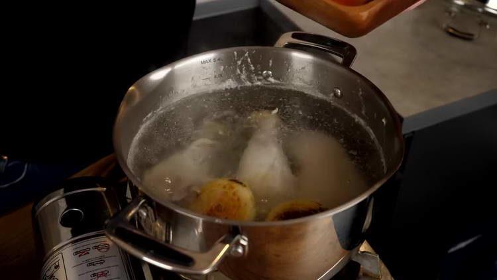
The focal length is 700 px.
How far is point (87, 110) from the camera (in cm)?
97.5
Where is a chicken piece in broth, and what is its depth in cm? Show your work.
Position in the image: (266, 160)
Edge pixels: (261, 111), (270, 204)
Span in pixels = sqrt((270 - 261)^2 + (204 - 111)^2) = 93 px
True span: about 9.2 cm
Distance = focal length * true span / span in pixels = 700 * 9.2 / 93 = 69.2 cm
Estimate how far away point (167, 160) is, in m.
0.71
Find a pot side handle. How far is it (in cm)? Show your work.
Position in the image: (166, 250)
Edge pixels: (105, 229), (235, 254)
Span in pixels = sqrt((235 - 105)^2 + (254 - 229)^2) = 132 px
True span: about 10.3 cm
Distance = focal length * true span / span in pixels = 700 * 10.3 / 132 = 54.6 cm
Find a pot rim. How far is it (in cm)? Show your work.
Position in the image: (265, 223)
Edge pixels: (116, 155), (404, 147)
Span in pixels = sqrt((404 - 116)^2 + (155 - 147)^2) = 288 px
True span: about 22.9 cm
Distance = focal length * true span / span in pixels = 700 * 22.9 / 288 = 55.7 cm
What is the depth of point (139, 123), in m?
0.71
